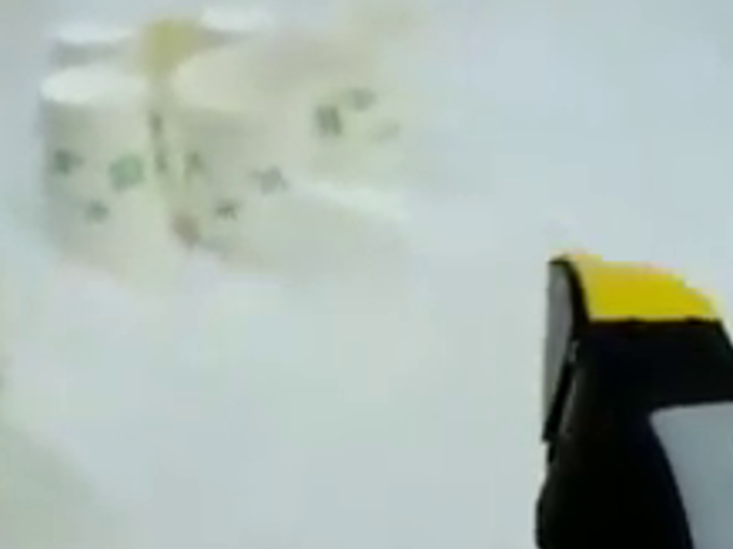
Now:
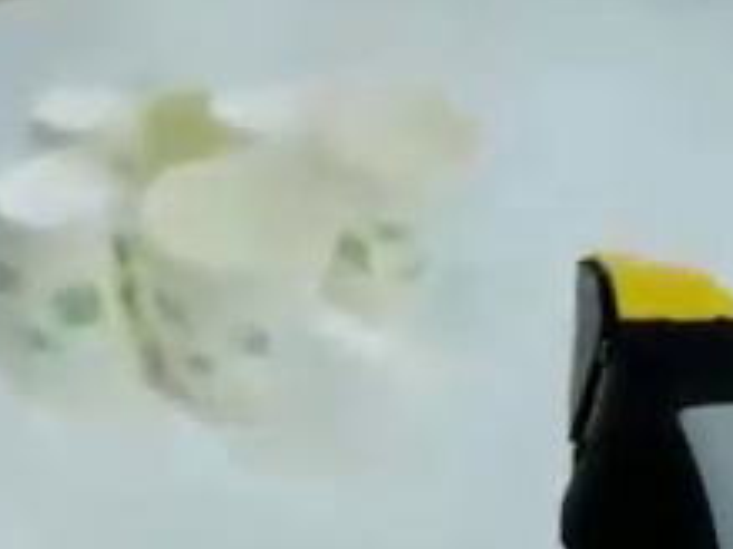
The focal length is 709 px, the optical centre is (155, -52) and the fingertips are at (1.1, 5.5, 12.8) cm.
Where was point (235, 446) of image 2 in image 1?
[258, 287]
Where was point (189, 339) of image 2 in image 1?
[215, 190]
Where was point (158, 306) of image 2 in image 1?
[188, 165]
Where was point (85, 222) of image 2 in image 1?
[125, 102]
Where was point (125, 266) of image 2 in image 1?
[159, 135]
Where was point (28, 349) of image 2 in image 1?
[86, 220]
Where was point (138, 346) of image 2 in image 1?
[172, 209]
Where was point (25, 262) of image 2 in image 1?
[79, 143]
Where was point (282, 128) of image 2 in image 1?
[266, 27]
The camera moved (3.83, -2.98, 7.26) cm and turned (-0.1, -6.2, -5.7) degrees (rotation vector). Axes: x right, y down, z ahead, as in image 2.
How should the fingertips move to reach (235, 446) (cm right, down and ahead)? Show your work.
Match in image 1: (258, 287)
Lens distortion: too large to triangulate
Estimated depth: about 21.0 cm
Right of the camera: about 2.9 cm
Down from the camera: about 18.2 cm
Offset = (right, down, depth) - fingertips = (2.9, 18.2, 21.0) - (1.1, 5.5, 12.8) = (1.8, 12.7, 8.2) cm
Between the fingers? no
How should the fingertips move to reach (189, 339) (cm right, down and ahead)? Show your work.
Match in image 1: (215, 190)
Lens distortion: too large to triangulate
Estimated depth: about 22.5 cm
Right of the camera: about 1.2 cm
Down from the camera: about 14.0 cm
Offset = (right, down, depth) - fingertips = (1.2, 14.0, 22.5) - (1.1, 5.5, 12.8) = (0.1, 8.5, 9.7) cm
Between the fingers? no
